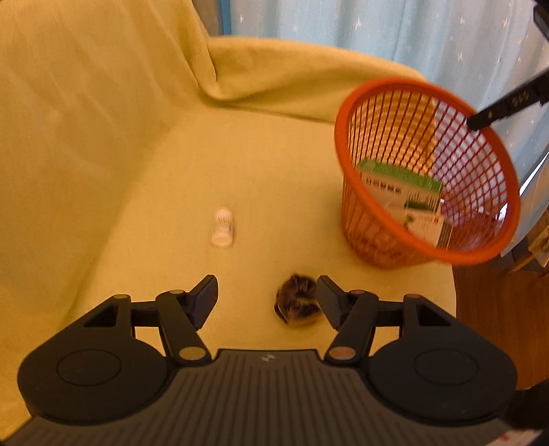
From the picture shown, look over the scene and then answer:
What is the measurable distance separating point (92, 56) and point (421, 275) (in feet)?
1.741

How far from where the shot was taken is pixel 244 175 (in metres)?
0.411

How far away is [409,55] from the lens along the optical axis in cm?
49.6

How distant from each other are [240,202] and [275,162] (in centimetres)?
10.8

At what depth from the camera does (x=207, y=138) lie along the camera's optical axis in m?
0.470

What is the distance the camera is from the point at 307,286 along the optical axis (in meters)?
0.273

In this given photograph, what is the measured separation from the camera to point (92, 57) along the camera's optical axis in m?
0.214

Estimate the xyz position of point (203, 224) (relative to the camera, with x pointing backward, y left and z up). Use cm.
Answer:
(-34.8, 8.9, -0.6)

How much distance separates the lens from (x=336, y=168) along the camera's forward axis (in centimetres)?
43.2

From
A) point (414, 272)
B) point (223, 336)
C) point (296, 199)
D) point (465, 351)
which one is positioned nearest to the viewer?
point (465, 351)

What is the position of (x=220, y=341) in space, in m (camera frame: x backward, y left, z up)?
(-0.254, 0.053, -0.132)

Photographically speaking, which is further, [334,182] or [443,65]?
[443,65]

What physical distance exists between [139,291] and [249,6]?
2.105ft

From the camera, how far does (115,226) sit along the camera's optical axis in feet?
1.099

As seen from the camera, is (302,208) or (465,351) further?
(302,208)

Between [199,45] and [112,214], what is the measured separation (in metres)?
0.374

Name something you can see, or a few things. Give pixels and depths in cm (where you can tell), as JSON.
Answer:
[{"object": "whole sofa", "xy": [144, 144], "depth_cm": 40.3}, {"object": "small white bottle", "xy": [223, 227], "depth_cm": 31.9}, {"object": "orange mesh basket", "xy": [350, 137]}]

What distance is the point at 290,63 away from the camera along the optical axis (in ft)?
1.503
